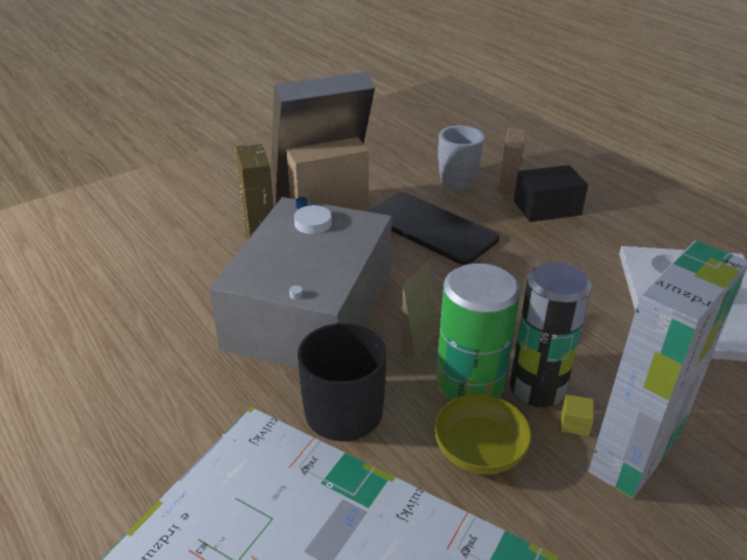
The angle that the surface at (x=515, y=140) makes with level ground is 1 degree.
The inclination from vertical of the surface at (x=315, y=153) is 89 degrees.
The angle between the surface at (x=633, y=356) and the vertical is 0 degrees.
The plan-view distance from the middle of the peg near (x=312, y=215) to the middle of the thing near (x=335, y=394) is 20cm.
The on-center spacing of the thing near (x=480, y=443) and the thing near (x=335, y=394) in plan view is 13cm.
